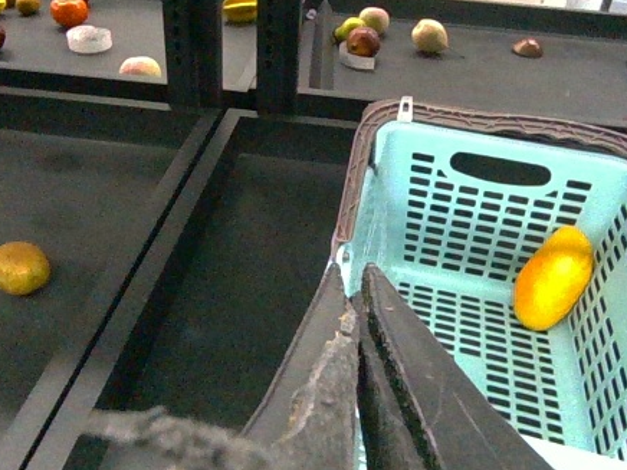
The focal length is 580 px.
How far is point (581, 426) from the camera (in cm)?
52.5
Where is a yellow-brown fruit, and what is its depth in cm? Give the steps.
Position in the image: (17, 266)
Opposite edges: (17, 242), (17, 295)
Size in pixels = 295 - 242 = 53 px
Actual size ~ 6.1 cm
Depth = focal length * actual size / size in pixels = 580 * 6.1 / 53 = 66.8 cm
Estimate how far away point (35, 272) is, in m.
0.650
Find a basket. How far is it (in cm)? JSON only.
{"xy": [419, 153], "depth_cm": 64.1}
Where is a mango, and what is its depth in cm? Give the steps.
Position in the image: (554, 275)
Opposite edges: (519, 320), (589, 240)
Size in pixels = sqrt((589 - 519)**2 + (320 - 240)**2) = 106 px
Actual size ~ 11.4 cm
Depth = focal length * actual size / size in pixels = 580 * 11.4 / 106 = 62.4 cm
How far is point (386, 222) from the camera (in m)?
0.655
